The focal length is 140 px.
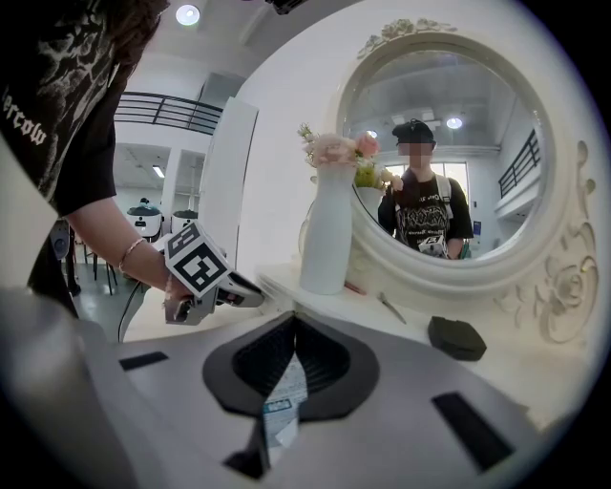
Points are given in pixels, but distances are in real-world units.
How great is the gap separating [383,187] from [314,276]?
0.914 feet

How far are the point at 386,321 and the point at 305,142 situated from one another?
358 mm

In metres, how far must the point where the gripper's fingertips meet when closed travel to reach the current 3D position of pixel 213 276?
0.13

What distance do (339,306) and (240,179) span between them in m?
1.00

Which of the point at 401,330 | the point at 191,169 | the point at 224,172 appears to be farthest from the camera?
the point at 191,169

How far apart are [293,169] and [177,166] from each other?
9.777 ft

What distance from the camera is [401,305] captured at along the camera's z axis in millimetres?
212

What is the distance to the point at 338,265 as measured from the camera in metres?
0.25

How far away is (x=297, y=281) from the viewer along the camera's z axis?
0.31 m

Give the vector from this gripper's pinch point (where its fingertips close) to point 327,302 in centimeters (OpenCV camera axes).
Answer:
(5.2, 4.4, 11.8)

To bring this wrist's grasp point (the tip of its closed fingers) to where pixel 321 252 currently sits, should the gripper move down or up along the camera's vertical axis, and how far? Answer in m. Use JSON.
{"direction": "up", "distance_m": 0.038}

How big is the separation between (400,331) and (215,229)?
100.7 centimetres

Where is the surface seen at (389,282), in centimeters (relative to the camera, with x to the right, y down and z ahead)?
(16.4, 7.1, 23.4)

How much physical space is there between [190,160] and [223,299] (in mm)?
3637

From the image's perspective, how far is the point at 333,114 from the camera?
30.5cm

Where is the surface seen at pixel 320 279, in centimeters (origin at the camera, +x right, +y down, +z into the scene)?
(3.4, 6.2, 24.5)

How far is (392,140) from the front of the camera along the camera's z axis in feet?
0.83

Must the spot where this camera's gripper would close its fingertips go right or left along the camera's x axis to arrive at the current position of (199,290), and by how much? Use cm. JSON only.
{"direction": "left", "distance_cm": 13.1}

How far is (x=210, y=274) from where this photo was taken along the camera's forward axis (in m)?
0.17

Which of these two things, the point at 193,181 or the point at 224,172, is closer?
the point at 224,172

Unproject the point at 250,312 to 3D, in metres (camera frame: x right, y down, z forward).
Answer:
(-0.115, 0.160, 0.304)

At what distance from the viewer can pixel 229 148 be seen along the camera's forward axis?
2.656ft

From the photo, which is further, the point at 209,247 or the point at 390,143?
the point at 390,143

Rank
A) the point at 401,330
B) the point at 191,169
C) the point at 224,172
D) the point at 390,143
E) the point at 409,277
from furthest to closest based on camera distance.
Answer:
the point at 191,169
the point at 224,172
the point at 390,143
the point at 409,277
the point at 401,330

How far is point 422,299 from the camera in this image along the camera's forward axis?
0.19m

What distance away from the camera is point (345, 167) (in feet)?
0.75

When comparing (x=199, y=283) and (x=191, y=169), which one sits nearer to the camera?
(x=199, y=283)
